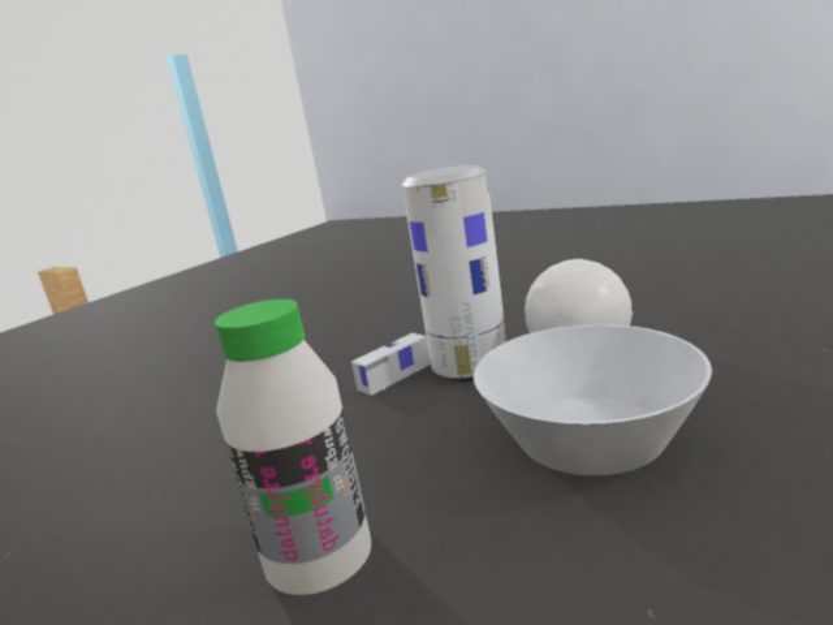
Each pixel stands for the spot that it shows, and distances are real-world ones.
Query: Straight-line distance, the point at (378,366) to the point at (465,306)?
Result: 72 mm
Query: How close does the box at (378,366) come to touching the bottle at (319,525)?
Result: 121 mm
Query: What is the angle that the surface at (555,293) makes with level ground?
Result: 51 degrees
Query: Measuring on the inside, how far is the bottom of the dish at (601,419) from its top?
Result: 37 mm
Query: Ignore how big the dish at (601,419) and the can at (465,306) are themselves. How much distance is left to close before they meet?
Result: 34 mm
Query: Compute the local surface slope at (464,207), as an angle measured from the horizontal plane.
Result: 90 degrees
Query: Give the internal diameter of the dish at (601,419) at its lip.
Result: 108 mm
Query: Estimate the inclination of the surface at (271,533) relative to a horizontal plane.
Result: 90 degrees
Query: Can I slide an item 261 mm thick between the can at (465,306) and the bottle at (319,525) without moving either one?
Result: no
